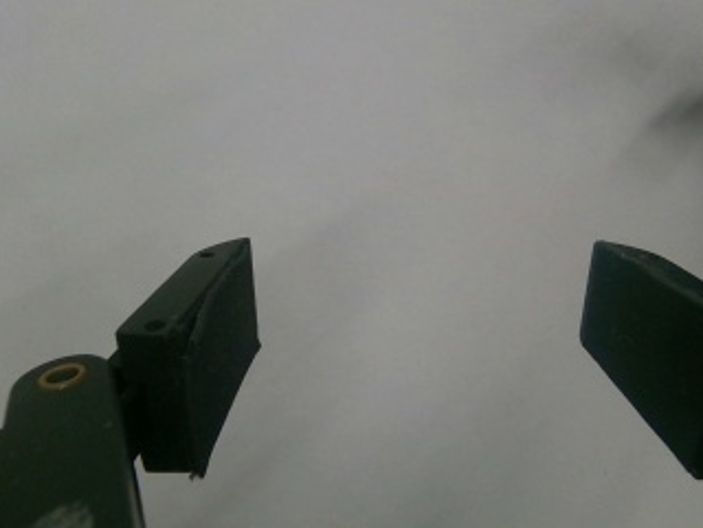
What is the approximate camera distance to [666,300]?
0.260 ft

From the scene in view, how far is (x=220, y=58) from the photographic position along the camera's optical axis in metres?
0.211

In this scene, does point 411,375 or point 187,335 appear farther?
point 411,375

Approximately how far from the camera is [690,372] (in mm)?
74

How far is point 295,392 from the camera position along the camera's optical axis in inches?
6.30

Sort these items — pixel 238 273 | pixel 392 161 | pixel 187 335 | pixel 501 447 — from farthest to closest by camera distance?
1. pixel 392 161
2. pixel 501 447
3. pixel 238 273
4. pixel 187 335

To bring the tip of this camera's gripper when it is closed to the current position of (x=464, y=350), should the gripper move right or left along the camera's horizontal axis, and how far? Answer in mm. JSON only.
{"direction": "right", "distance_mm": 29}

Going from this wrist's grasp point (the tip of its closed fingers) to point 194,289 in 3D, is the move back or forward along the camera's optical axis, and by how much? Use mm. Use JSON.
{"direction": "back", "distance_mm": 32}

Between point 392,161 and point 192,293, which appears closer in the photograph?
point 192,293

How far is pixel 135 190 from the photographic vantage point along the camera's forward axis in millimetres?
175

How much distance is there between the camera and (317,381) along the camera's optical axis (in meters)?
0.163

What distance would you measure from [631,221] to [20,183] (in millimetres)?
266

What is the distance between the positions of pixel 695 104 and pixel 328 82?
0.806 ft

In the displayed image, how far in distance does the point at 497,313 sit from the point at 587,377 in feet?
0.150

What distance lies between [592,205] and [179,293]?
0.715ft

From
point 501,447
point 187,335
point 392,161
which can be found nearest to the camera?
point 187,335

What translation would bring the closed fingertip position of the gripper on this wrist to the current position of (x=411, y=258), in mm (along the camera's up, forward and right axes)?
(4, 82, 10)

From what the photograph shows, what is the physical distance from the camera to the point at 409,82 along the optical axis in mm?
235

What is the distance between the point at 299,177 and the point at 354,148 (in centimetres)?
3.0

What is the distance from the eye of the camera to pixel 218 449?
5.80 inches

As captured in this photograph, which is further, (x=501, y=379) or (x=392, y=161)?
(x=392, y=161)

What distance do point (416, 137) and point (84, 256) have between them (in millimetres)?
144

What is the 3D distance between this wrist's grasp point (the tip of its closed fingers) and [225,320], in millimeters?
46

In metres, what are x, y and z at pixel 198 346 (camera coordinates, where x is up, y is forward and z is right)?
(-0.012, 0.073, -0.023)

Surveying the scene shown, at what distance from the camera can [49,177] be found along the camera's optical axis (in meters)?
0.170

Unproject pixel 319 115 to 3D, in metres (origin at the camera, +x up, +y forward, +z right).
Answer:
(0.066, 0.212, -0.014)

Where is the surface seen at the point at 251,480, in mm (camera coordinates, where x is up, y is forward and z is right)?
(-66, 146, -30)
